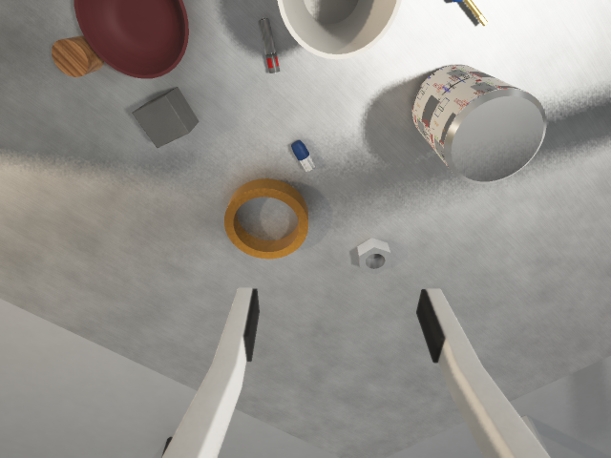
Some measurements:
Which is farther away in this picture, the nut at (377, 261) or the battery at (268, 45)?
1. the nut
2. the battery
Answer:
1
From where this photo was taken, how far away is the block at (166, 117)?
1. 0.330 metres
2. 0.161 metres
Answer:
1
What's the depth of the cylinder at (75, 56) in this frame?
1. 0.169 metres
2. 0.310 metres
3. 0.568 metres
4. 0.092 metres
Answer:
2
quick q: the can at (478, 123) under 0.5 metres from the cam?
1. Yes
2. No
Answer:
1
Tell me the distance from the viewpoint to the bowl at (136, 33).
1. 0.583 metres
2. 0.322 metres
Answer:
2
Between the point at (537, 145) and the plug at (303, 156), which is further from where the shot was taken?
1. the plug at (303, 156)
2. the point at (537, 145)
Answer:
1
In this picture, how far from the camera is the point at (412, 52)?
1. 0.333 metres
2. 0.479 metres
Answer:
1
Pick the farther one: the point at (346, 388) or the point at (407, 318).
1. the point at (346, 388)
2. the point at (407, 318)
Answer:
1
